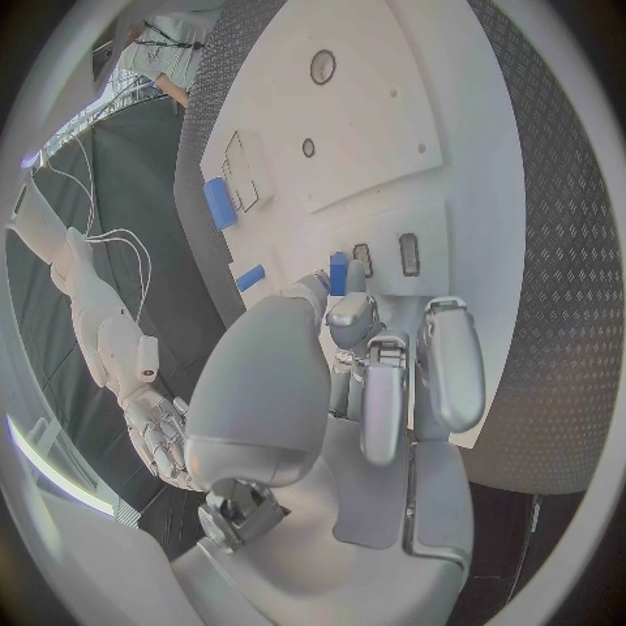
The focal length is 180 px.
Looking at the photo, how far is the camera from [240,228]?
24.3 centimetres

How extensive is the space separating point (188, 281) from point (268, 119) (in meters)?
1.074

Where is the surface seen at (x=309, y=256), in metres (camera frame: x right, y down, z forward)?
(-0.006, -0.046, 0.174)

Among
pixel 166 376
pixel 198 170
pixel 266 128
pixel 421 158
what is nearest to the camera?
pixel 421 158

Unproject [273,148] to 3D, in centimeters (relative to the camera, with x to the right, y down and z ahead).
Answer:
(-4.1, -12.7, 13.9)

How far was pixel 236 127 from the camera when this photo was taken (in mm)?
156

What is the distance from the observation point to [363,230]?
123 millimetres

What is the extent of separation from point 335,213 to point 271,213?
0.281ft

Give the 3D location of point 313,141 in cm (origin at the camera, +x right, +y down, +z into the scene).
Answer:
(-0.2, -10.4, 11.1)

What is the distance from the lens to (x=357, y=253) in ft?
0.436

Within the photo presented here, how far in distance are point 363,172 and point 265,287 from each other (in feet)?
0.600

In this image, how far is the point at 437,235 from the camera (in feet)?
0.293

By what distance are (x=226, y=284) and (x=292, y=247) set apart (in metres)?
0.289

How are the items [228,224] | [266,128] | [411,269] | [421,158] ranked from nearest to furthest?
[421,158]
[411,269]
[266,128]
[228,224]

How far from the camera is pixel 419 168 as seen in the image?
7.8cm

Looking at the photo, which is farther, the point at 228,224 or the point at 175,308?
the point at 175,308

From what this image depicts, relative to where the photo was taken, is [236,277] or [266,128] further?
[236,277]

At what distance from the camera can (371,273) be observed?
0.437 ft

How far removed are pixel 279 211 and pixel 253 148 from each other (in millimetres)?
63

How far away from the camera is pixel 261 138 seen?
14.2 cm

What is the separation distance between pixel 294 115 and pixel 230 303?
40.3cm

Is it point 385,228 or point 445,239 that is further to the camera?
point 385,228

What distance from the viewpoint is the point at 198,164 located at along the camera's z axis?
0.859 ft
